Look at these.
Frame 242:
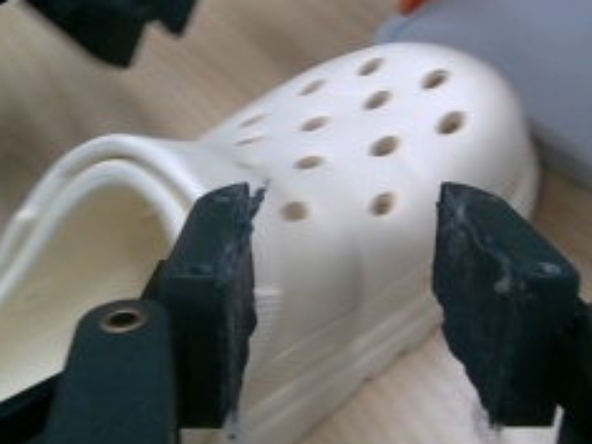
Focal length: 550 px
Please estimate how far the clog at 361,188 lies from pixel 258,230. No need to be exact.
5 cm.
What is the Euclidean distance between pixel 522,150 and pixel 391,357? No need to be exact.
8 cm.
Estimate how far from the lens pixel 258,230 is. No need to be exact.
12 cm.
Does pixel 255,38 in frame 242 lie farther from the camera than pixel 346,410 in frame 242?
Yes.
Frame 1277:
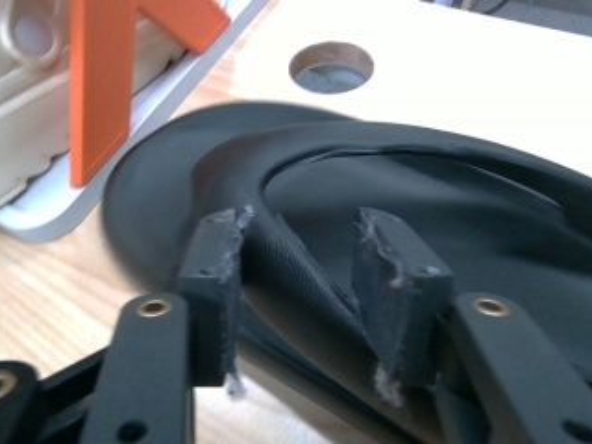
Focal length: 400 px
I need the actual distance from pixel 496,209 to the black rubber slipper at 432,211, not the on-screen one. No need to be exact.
3 cm.
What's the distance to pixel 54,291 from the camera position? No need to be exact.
17 cm.
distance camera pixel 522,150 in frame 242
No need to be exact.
18 cm.
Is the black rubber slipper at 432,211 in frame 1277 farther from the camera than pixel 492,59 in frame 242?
No.
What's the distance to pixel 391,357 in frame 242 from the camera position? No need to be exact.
19 cm.
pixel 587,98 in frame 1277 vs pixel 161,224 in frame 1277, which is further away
Pixel 587,98 in frame 1277.
